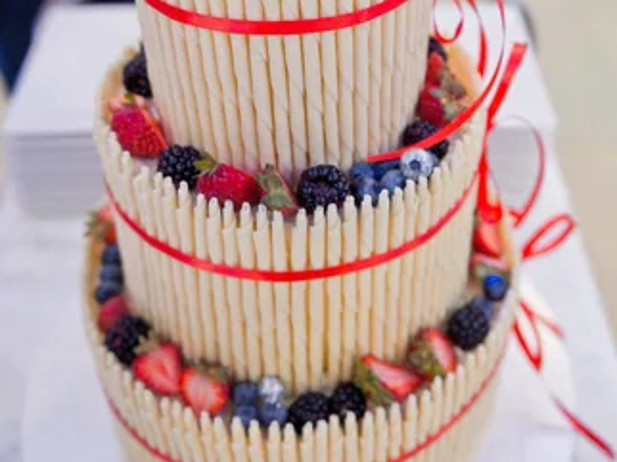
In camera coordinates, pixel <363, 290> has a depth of 0.897m.
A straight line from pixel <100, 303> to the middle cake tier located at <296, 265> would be 0.190m long.
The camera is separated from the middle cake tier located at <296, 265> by 0.864m.
